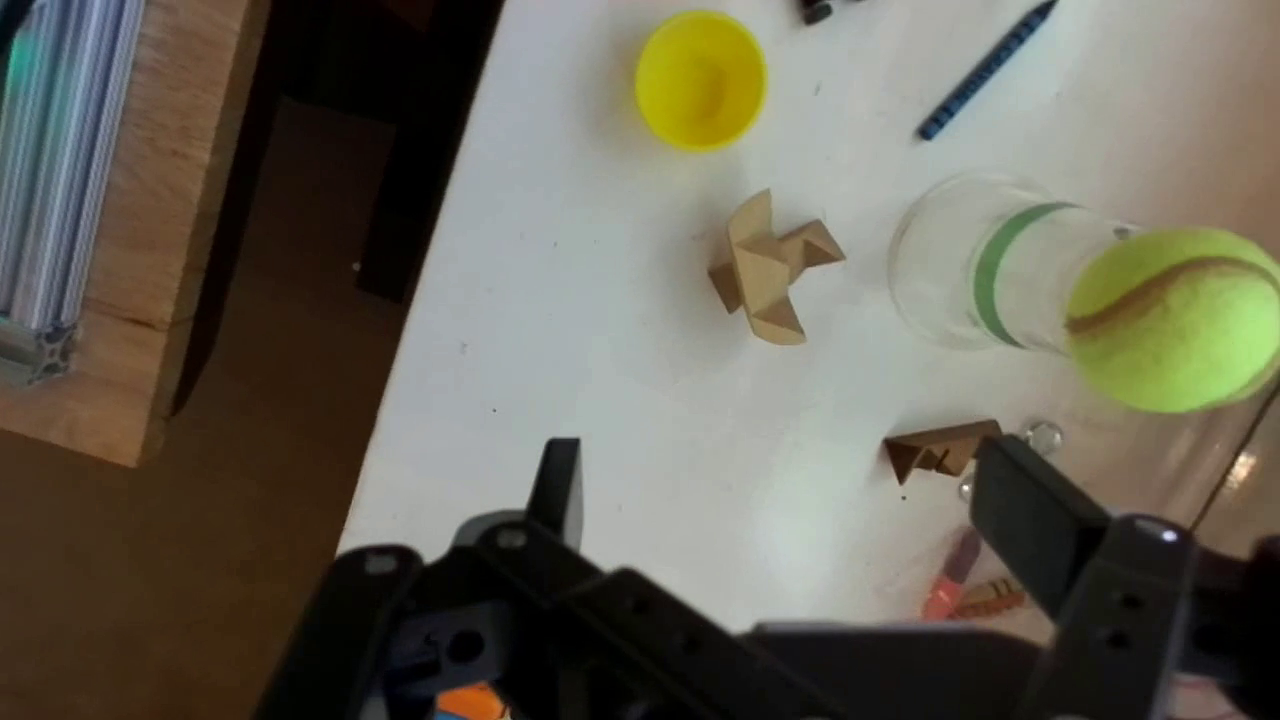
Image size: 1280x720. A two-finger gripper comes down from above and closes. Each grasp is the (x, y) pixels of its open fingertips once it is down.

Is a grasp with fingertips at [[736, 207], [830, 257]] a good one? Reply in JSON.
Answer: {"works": false, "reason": "too_narrow"}

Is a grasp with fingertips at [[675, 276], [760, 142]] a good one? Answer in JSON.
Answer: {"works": false, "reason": "slips"}

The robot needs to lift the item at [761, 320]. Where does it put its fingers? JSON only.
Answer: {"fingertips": [[719, 330], [800, 197]]}

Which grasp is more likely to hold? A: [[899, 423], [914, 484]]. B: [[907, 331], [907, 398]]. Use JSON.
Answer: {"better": "A", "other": "misses"}

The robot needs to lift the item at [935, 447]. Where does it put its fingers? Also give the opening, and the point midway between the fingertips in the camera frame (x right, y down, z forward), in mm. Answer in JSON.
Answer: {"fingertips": [[920, 414], [929, 485]], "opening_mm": 44, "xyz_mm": [155, 47, 406]}

